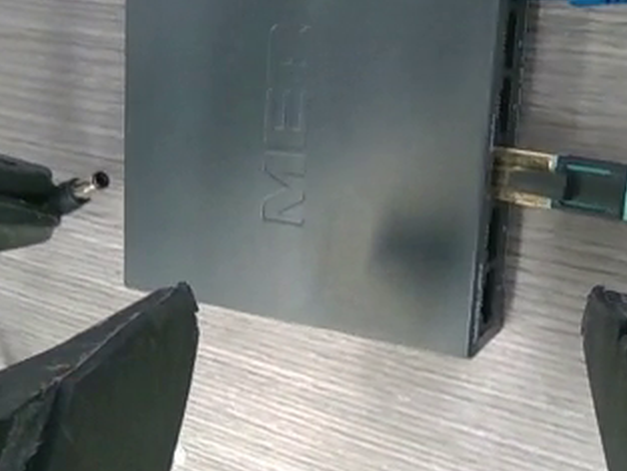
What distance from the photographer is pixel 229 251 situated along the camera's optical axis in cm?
19.8

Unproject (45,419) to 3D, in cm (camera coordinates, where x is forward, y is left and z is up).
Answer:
(9.4, 3.0, -2.1)

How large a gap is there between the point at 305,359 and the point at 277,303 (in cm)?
3.6

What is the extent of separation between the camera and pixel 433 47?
16.4 cm

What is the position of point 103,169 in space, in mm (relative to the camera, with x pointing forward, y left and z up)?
(251, 64, 21)

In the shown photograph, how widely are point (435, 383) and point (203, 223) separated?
7.3 centimetres

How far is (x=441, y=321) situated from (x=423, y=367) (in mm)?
36

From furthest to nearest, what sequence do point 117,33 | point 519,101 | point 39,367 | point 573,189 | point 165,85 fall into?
point 117,33 > point 165,85 > point 519,101 > point 573,189 > point 39,367

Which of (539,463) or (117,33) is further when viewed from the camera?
(117,33)

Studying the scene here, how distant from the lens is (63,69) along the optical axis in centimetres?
25.3

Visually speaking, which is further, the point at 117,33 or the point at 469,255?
the point at 117,33

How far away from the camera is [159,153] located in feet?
0.675

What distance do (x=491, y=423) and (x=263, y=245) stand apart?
0.073 m

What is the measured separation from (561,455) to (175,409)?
101 millimetres

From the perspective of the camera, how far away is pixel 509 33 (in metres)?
0.171

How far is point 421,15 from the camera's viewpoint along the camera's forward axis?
0.164 meters

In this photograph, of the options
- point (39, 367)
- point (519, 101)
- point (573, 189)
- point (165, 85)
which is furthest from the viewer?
point (165, 85)

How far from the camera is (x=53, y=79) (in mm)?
255

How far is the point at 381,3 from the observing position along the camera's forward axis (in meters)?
0.168

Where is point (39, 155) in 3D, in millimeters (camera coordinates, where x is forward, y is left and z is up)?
(263, 88, 26)

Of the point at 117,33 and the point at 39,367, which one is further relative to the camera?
the point at 117,33

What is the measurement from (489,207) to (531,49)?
0.040m

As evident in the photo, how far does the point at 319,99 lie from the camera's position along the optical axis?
0.180m
